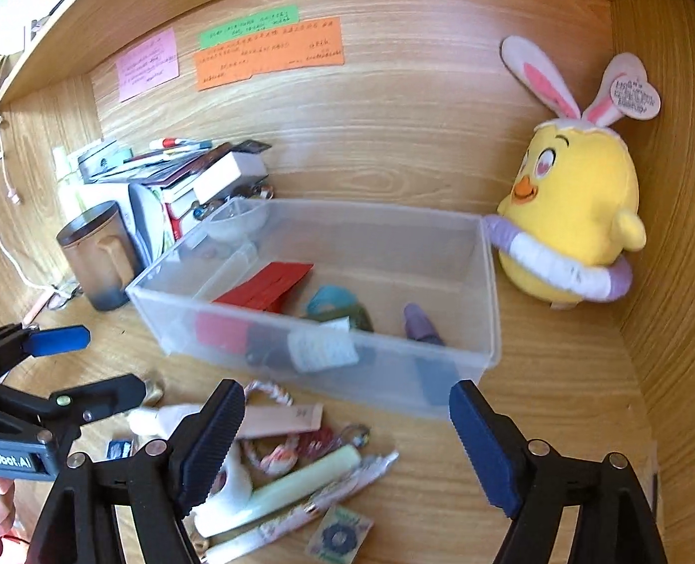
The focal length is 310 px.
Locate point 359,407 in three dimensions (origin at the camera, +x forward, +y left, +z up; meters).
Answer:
(0.197, -0.008, -0.085)

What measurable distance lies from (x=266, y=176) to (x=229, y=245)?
13.2cm

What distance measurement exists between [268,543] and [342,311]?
0.153 metres

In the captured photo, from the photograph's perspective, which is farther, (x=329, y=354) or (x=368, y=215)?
(x=368, y=215)

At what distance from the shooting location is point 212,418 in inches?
3.15

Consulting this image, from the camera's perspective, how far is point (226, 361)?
0.735ft

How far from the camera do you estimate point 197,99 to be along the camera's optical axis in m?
0.347

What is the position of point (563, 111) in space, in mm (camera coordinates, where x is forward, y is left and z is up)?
(218, -215, 177)

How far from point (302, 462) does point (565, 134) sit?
0.318 m

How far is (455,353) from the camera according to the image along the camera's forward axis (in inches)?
5.45

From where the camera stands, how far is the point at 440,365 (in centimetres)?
14.3

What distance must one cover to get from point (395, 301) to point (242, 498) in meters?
0.207

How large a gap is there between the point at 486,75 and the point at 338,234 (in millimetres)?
247

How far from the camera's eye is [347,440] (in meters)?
0.173

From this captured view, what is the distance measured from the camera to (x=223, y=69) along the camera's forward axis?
0.313 metres

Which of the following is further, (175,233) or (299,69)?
(175,233)

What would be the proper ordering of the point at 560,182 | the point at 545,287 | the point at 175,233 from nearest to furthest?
the point at 560,182 < the point at 545,287 < the point at 175,233

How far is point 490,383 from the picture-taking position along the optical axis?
202 millimetres

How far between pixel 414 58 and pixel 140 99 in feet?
1.370

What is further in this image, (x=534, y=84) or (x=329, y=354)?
(x=534, y=84)

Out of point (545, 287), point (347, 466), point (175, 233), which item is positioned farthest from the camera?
point (175, 233)

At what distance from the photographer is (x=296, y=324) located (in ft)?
0.526

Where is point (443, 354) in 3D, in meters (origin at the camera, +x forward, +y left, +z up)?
(0.139, -0.046, -0.034)
